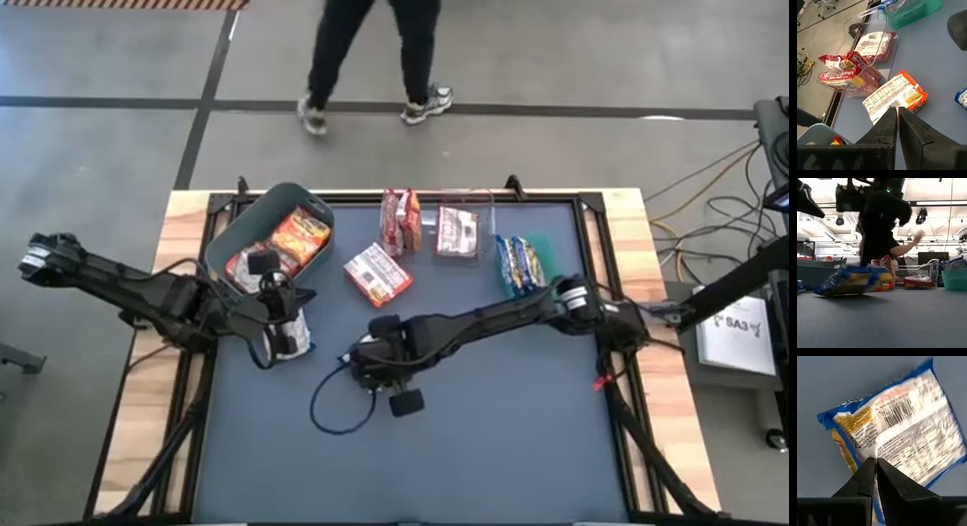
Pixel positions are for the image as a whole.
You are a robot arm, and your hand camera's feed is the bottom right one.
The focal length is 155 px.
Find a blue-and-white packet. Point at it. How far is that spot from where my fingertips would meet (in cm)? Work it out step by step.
Where the fingertips would meet: pixel (878, 466), depth ≈ 10.9 cm
Blue-and-white packet: pixel (903, 427), depth ≈ 12.4 cm
Ahead = object depth − fingertip depth = 12.4 − 10.9 = 1.5 cm
Right of the fingertips ≈ 2.1 cm
Down from the fingertips ≈ -2.9 cm
Distance = √(ahead² + right² + down²) = √(1.5² + 2.1² + (-2.9)²) = 3.9 cm
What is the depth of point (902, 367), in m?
0.164
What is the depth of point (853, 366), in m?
0.157
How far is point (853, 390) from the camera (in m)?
0.159
